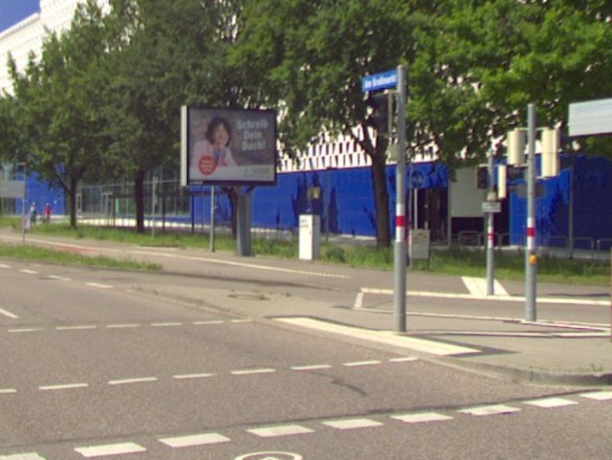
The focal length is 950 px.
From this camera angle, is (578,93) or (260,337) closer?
(260,337)

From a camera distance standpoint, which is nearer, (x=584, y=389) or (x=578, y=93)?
(x=584, y=389)

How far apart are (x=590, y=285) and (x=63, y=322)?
70.1ft

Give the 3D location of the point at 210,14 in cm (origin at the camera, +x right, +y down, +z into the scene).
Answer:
(-469, -1022, 4622)

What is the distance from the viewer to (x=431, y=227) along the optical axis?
2421 inches

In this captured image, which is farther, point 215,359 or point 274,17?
point 274,17

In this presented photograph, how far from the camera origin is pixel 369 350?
13.3 m

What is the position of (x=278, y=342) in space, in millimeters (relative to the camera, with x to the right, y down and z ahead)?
(-444, 1580, 14057)

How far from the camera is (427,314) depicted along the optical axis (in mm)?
22421

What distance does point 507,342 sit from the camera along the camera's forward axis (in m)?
15.6

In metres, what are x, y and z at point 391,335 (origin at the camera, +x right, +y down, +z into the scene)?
(1.32, 1.65, 16.07)

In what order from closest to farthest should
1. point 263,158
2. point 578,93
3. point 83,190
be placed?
1. point 578,93
2. point 263,158
3. point 83,190

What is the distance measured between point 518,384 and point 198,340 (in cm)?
517

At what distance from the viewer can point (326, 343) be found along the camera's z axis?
1412cm

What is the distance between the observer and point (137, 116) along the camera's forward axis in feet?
154

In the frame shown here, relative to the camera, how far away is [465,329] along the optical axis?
59.7 feet

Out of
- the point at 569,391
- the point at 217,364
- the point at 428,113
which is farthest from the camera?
the point at 428,113

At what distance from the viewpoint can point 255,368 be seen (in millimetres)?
11668

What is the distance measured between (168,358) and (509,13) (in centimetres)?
1950

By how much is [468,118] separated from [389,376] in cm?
2081

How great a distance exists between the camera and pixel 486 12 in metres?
31.0

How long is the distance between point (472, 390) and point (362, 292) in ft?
54.2

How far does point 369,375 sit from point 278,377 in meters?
1.06
